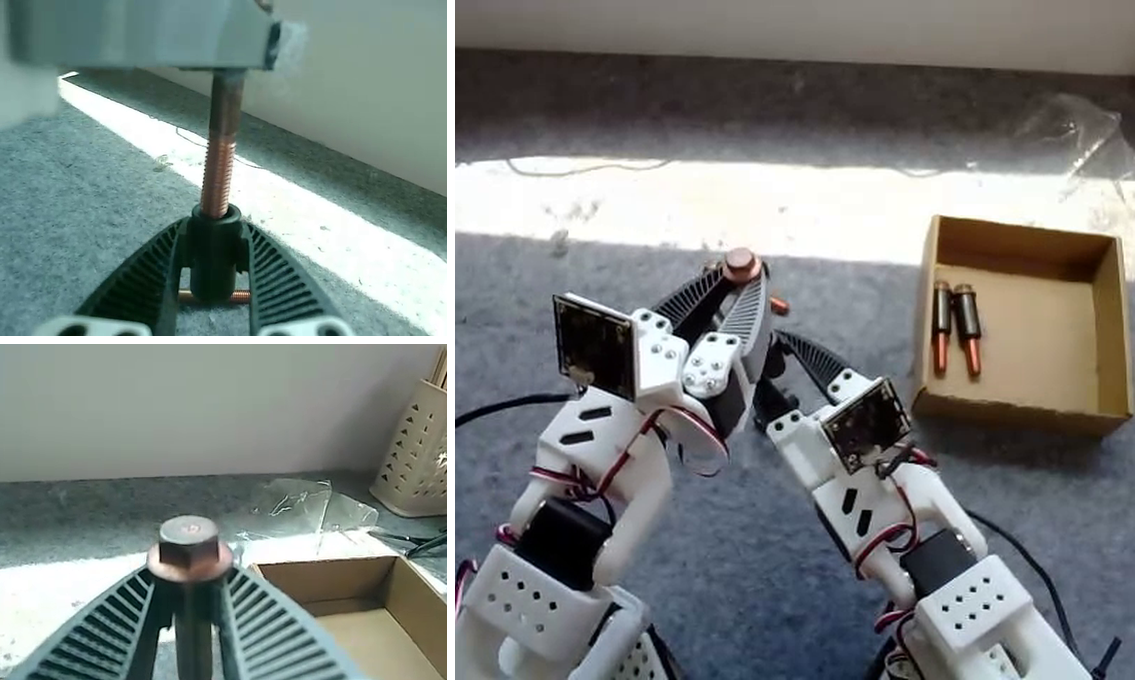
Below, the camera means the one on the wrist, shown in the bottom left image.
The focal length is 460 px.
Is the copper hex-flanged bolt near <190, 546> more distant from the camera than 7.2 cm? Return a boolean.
True
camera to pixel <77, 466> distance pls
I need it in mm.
Its depth is about 484 mm.
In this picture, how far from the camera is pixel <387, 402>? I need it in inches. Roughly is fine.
It's roughly 25 in from the lens.
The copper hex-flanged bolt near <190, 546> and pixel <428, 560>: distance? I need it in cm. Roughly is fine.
47 cm or so.
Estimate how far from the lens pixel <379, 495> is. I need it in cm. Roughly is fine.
62 cm, roughly.
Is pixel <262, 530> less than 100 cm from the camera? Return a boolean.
True
